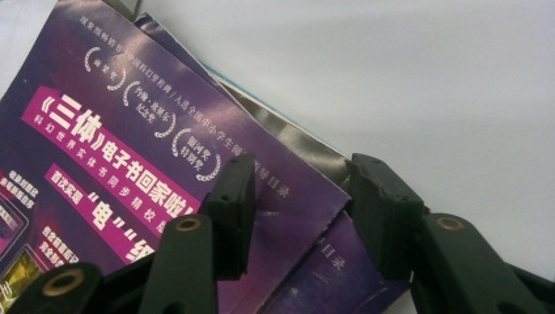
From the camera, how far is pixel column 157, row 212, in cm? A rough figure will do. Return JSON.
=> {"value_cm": 13}
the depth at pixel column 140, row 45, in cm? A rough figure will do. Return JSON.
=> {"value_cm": 15}
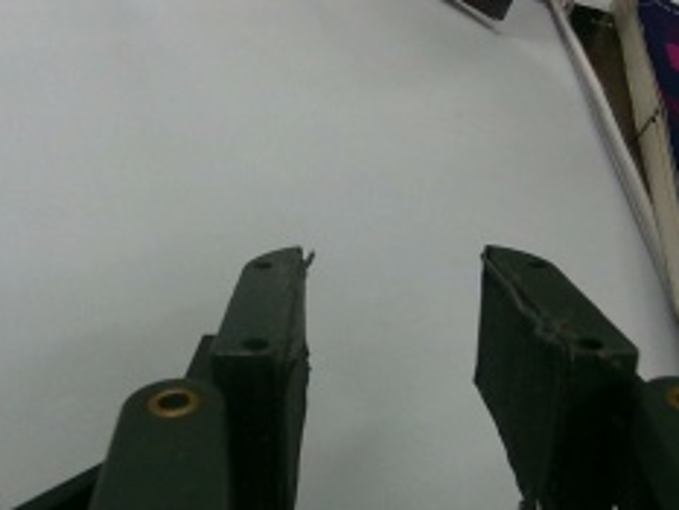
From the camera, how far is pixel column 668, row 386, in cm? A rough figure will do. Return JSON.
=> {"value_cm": 7}
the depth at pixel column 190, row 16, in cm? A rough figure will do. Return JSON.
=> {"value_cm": 24}
